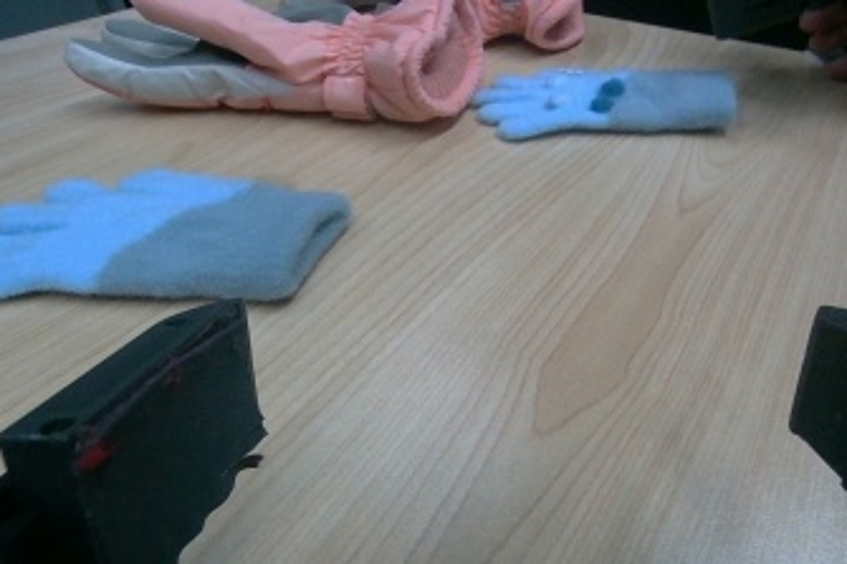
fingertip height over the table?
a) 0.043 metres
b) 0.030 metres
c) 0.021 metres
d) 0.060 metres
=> a) 0.043 metres
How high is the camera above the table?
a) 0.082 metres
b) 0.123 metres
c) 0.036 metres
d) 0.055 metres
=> b) 0.123 metres
